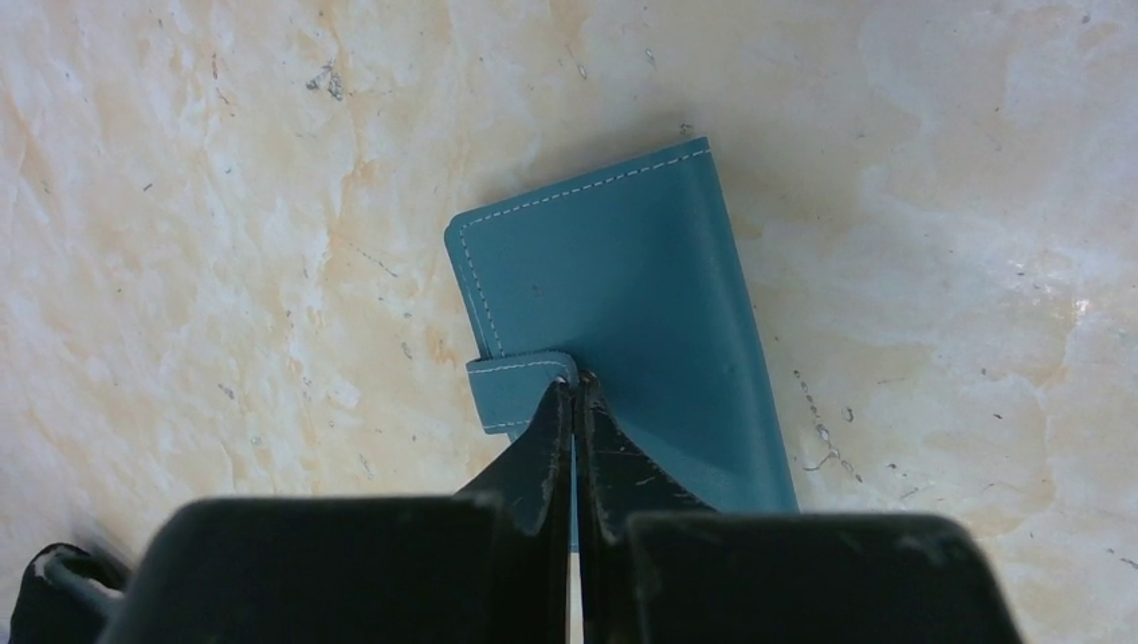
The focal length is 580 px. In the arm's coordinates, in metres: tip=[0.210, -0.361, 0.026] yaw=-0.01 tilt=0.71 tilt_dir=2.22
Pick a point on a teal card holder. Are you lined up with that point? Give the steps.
Teal card holder: at (619, 297)
Where the gripper would land if it went straight down: (608, 371)
Offset right in the picture: about 0.008 m
Offset up in the picture: about 0.026 m
Picture right, in the arm's axes = (cos(yaw), sin(yaw)) = (cos(-0.01), sin(-0.01)) = (1.000, -0.010)
Picture up, in the arm's axes = (-sin(yaw), cos(yaw)) = (0.010, 1.000)
Move = offset right * picture right + offset up * picture up = 0.008 * (1.000, -0.010) + 0.026 * (0.010, 1.000) = (0.008, 0.026) m
Target = tip + move = (0.210, -0.361) + (0.008, 0.026) = (0.218, -0.335) m
Distance to move = sqrt(0.008^2 + 0.026^2) = 0.027 m
Lined up (within 0.02 m)? 0.027 >= 0.02, so no
